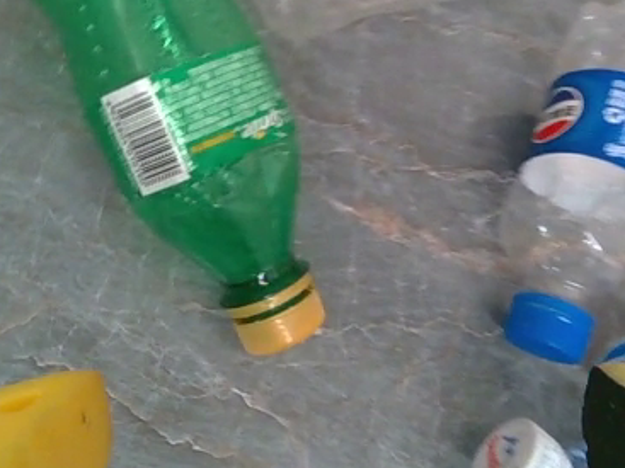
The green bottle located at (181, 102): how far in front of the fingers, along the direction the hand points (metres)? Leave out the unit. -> 0.106
